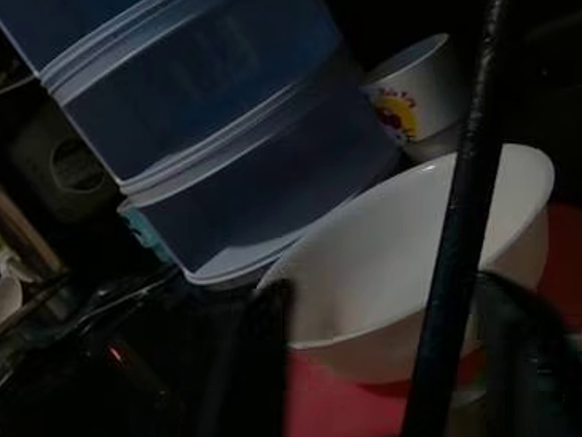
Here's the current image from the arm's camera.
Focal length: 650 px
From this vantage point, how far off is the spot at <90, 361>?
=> roughly 60cm
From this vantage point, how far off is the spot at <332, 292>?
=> roughly 34cm
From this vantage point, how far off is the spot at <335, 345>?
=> roughly 24cm
